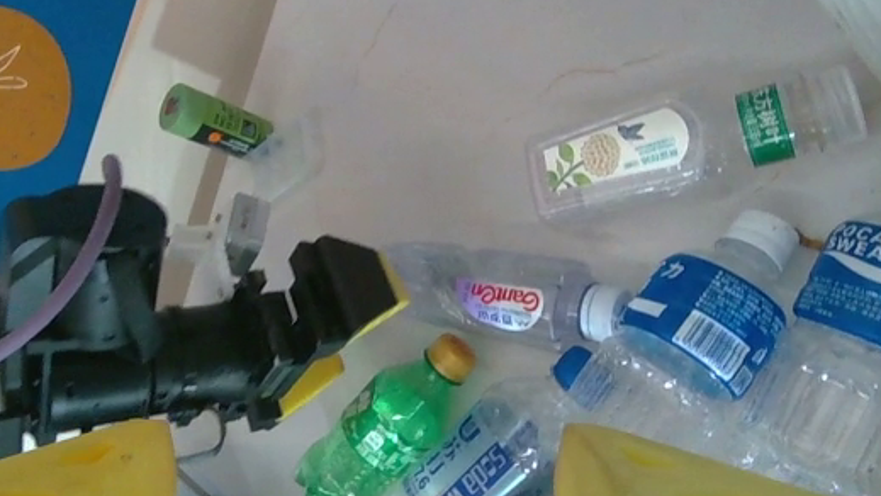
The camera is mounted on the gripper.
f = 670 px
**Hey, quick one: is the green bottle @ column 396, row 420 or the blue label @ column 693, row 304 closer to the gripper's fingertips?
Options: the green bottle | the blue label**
the blue label

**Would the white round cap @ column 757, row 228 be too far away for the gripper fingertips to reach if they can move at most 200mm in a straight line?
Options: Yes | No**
Yes

